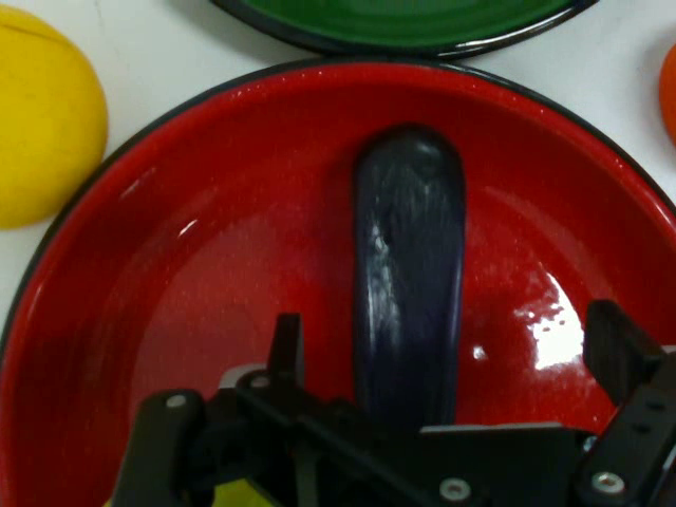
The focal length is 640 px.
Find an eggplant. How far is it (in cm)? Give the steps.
Pixel: (409, 179)
Opposite edges: (355, 277), (461, 277)
Span in pixels = 461 − 355 = 106 px
Real span ≈ 3.4 cm
Depth = focal length × real span ÷ span in pixels = 640 × 3.4 ÷ 106 = 20.5 cm
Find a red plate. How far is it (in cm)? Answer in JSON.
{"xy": [212, 227], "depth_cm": 22.9}
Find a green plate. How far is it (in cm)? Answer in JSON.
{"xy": [451, 29], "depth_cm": 22.1}
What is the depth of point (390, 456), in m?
0.103
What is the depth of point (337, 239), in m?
0.231
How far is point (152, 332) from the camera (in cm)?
23.1
